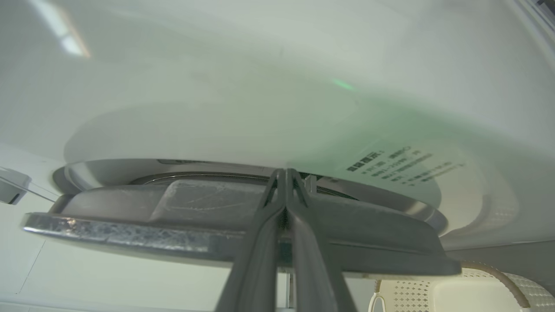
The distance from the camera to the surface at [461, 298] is 0.40 m.
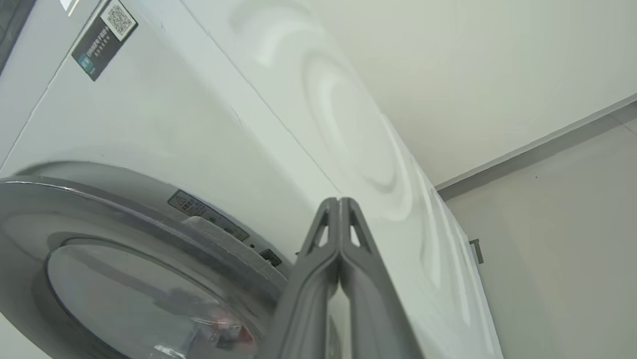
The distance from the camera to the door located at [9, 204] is 0.27 m.
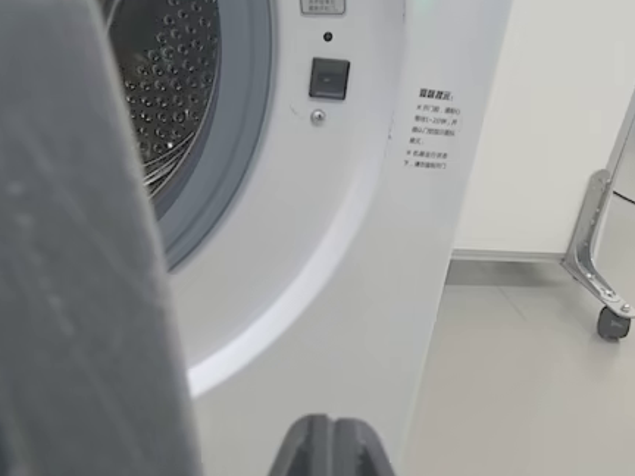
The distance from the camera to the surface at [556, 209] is 1.24 m.
